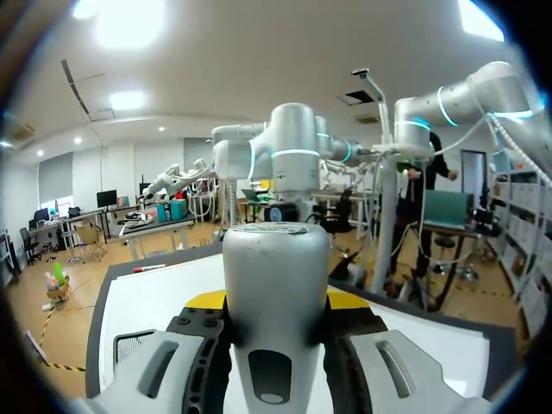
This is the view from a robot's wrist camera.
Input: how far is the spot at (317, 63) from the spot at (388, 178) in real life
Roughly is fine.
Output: 2.0 m
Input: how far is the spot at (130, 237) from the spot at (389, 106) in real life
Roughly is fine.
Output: 4.5 m
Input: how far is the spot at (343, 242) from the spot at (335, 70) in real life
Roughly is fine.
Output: 2.7 m
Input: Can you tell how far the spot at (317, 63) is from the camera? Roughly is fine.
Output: 1.8 m
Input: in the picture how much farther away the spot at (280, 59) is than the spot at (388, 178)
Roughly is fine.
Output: 0.8 m
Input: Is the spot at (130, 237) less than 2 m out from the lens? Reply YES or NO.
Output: YES
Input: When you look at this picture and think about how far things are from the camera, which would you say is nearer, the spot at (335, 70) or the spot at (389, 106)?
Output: the spot at (335, 70)
